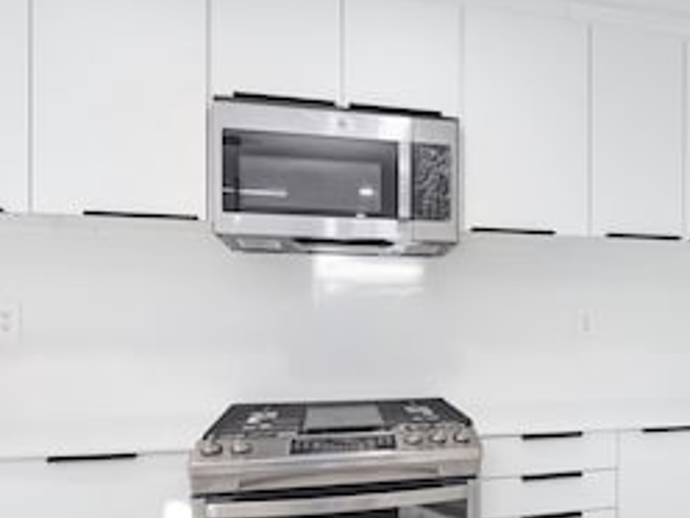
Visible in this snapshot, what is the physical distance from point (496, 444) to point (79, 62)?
5.62 ft

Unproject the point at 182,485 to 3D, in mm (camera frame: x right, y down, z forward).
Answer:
(-427, 652, 2158)

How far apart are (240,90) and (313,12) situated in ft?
1.15

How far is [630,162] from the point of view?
253cm

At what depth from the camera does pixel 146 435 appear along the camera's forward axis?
235 centimetres

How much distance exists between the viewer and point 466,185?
2481 mm

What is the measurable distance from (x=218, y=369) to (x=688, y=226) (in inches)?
71.9

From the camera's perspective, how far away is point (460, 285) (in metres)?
2.78

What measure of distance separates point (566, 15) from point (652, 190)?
0.71m

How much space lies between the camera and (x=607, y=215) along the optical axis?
251 centimetres

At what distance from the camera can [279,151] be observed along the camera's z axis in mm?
2379

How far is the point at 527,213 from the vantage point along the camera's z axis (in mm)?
2492

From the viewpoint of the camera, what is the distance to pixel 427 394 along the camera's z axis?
2.74 m

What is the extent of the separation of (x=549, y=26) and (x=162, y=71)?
4.24 ft

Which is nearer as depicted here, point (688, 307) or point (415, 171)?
point (415, 171)

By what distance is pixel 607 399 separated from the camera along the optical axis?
9.13 feet

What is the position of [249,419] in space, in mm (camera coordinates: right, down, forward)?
(-276, 525, 2417)

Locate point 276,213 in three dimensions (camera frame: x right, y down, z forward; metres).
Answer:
(-0.17, -0.13, 2.36)

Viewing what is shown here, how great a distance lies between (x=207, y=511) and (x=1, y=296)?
1.13 m
